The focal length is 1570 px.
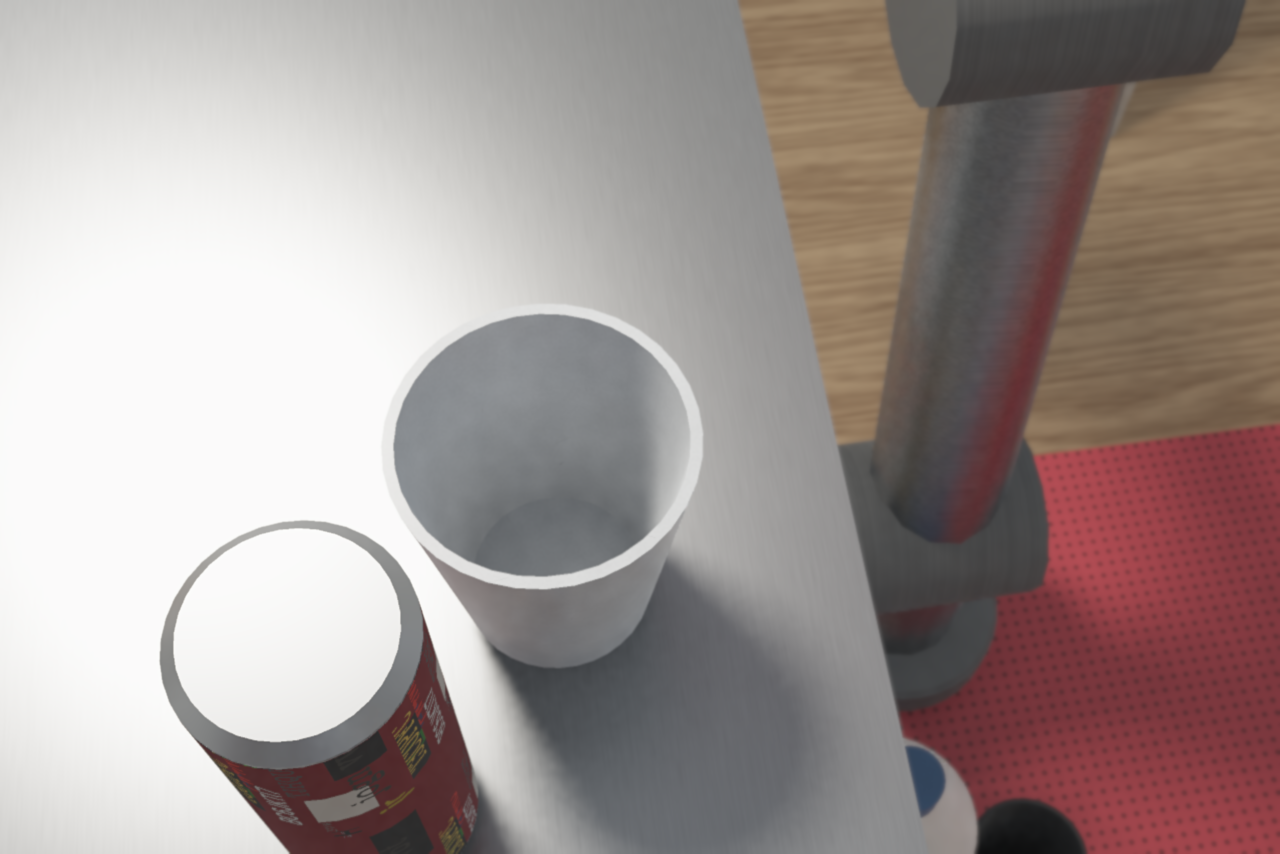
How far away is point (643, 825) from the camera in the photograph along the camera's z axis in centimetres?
42.8

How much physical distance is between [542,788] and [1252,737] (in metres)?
0.748

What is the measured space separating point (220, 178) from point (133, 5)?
8.8 cm

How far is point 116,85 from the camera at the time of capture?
1.807 feet

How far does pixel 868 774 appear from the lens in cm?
43.5

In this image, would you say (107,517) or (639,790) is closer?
(639,790)

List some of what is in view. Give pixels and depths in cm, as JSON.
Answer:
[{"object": "cup", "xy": [545, 474], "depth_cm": 46.0}]

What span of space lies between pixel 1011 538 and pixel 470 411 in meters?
0.533

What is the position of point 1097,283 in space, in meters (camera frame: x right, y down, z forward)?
(0.589, -0.185, 2.018)

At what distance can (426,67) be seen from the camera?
0.555 metres

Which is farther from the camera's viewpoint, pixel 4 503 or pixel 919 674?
pixel 919 674

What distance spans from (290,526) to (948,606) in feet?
2.278

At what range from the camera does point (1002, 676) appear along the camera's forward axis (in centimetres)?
105.4

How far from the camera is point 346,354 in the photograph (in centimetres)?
49.9

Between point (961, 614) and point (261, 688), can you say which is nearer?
point (261, 688)

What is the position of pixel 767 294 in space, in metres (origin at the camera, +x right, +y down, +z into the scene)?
(0.042, -0.043, 0.510)

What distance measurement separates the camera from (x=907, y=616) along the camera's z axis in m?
0.965

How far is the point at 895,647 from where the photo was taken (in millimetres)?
1013
